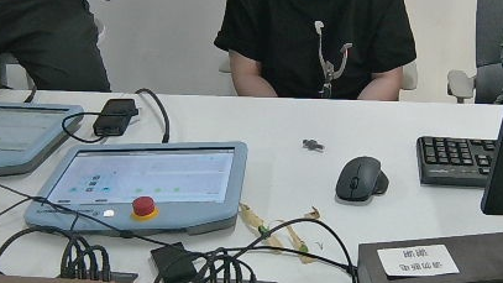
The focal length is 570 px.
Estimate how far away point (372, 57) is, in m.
1.53
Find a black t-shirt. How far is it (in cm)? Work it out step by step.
Pixel: (271, 15)
Edges: (224, 20), (408, 20)
Size in the image = 408 - 224 = 184 px
True size ~ 49.5 cm
Depth = focal length * true size / size in the image = 570 * 49.5 / 184 = 153.3 cm
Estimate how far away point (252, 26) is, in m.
1.51
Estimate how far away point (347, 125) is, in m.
1.07
